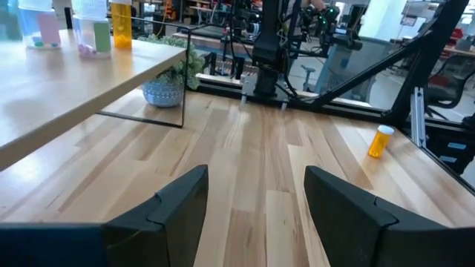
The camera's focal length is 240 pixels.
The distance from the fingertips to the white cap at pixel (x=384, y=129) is 43.5 cm.
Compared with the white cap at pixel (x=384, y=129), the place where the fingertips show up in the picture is lower.
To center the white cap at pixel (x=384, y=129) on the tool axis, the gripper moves 26.5 cm right and 8.8 cm down.
